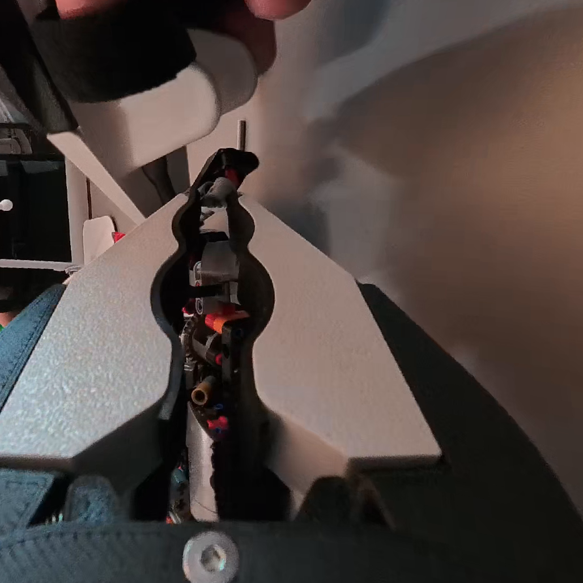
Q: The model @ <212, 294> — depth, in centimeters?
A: The camera is 17.6 cm from the model @ <212, 294>.
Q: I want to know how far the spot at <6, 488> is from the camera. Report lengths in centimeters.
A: Estimated at 5.7 cm.
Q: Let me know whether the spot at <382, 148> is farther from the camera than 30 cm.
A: no
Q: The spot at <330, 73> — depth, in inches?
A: That's 6.2 in.
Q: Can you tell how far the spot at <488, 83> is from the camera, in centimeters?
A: Depth: 11.7 cm.
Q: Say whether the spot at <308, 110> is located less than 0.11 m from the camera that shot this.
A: no
